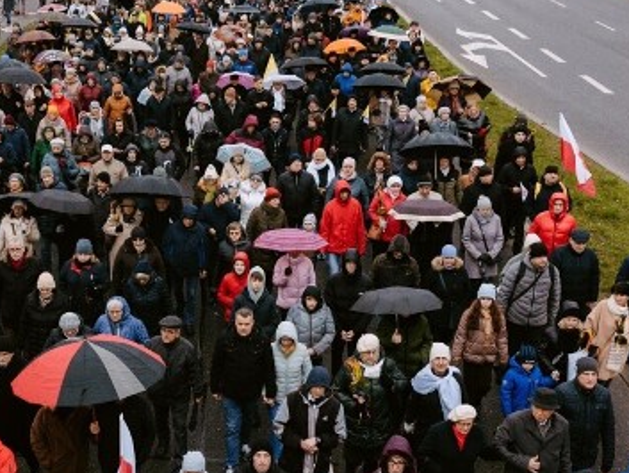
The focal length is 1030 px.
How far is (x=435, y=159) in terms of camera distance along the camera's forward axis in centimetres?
1429

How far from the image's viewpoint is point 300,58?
19.2 m

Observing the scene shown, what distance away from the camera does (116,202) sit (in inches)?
479

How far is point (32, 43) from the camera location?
2206cm

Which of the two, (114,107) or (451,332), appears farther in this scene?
(114,107)

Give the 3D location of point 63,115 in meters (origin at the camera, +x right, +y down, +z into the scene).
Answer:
(-3.91, -1.90, 15.77)

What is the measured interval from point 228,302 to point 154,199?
2290 millimetres

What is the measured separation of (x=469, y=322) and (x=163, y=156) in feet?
19.7

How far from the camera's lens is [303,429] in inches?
322

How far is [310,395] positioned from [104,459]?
191 cm

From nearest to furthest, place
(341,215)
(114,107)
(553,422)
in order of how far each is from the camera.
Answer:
1. (553,422)
2. (341,215)
3. (114,107)

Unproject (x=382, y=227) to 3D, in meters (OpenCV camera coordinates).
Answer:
(0.79, -0.11, 12.63)

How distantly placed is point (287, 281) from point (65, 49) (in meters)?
13.7

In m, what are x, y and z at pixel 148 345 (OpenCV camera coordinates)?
(-1.48, 0.97, 9.10)

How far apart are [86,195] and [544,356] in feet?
20.4

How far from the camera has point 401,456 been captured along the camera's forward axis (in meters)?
7.32

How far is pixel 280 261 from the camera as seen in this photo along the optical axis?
35.3ft

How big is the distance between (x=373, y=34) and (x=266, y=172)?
25.1 ft

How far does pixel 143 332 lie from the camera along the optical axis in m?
9.43

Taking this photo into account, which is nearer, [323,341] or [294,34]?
[323,341]

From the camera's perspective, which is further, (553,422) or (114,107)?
(114,107)

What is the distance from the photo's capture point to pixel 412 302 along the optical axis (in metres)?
9.40

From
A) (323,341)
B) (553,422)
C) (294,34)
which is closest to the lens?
(553,422)
